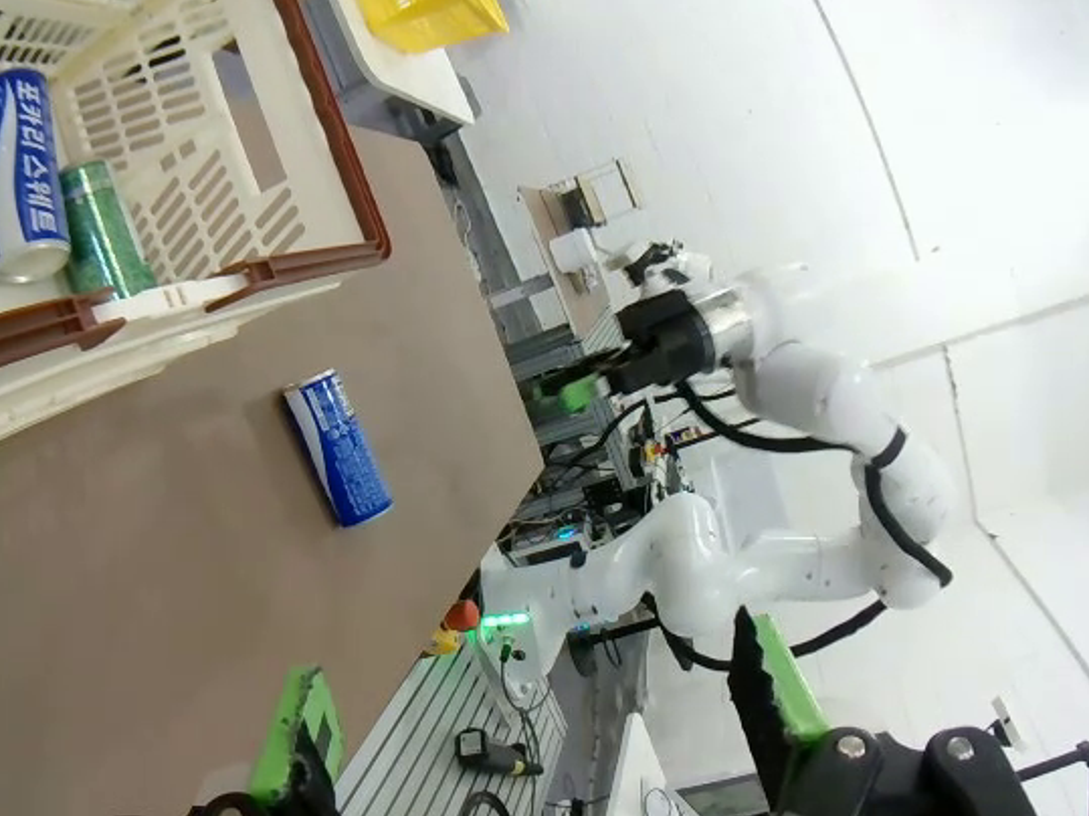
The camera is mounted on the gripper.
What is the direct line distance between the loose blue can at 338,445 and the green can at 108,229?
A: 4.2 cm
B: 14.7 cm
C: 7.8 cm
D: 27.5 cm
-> D
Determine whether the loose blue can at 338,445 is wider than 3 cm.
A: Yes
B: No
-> A
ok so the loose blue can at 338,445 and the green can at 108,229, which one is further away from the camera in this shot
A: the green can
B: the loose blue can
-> B
